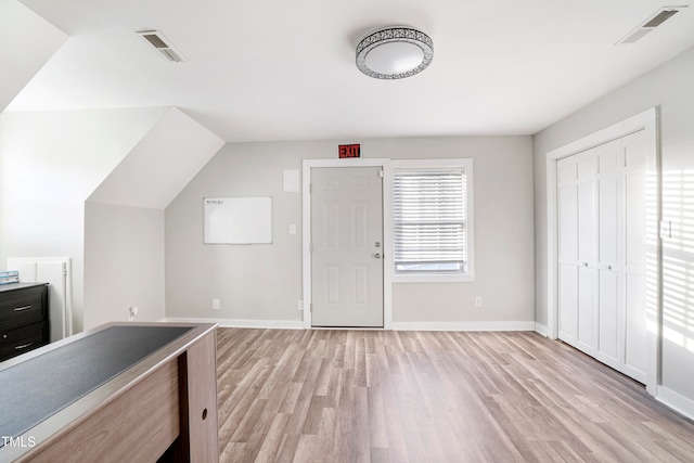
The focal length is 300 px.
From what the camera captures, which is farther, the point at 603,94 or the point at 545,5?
the point at 603,94

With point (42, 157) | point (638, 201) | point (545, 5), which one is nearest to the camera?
point (545, 5)

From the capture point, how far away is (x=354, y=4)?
1610 mm

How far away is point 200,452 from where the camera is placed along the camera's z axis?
3.91 ft

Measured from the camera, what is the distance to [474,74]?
2.32 m

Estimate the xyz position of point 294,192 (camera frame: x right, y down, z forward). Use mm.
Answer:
(-680, -505, 3912)

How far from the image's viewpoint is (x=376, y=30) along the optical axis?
1814 millimetres

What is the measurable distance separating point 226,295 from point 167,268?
2.87ft

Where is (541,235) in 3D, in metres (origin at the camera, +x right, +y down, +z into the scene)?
(2.34, 0.05, 3.63)

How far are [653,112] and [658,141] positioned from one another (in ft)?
0.73

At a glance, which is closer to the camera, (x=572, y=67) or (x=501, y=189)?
(x=572, y=67)

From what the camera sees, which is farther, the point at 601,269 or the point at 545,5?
the point at 601,269

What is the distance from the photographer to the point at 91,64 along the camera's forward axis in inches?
84.7

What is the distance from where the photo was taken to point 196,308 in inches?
157

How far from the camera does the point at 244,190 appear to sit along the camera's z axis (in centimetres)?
395

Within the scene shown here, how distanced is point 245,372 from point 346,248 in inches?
70.7

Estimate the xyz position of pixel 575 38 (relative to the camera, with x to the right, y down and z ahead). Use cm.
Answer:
(143, -121, 190)

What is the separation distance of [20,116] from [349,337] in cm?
401

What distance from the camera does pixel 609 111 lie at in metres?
2.65

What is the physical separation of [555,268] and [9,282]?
549 centimetres

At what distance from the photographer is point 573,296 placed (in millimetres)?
3189

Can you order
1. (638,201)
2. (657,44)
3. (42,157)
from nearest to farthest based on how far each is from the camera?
(657,44), (638,201), (42,157)

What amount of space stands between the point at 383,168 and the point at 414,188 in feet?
1.57
